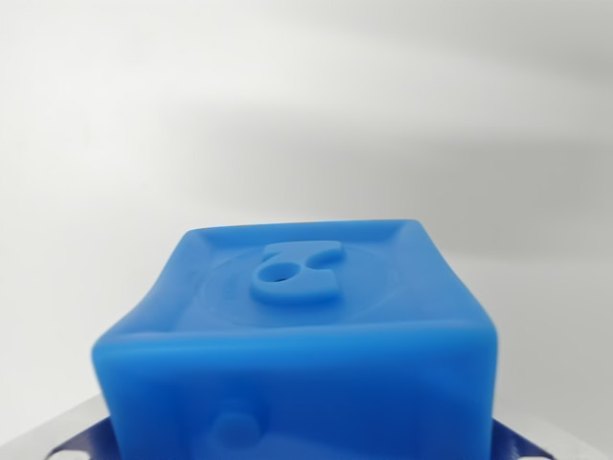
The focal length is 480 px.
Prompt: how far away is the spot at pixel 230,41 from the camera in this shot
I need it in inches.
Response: 8.5 in

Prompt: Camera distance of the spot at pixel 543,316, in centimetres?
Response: 25.5 cm

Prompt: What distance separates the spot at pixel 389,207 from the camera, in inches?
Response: 9.4 in

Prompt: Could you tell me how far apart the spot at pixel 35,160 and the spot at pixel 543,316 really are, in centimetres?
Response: 26.5 cm

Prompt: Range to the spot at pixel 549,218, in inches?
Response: 9.4 in

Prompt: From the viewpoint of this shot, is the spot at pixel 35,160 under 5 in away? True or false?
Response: False

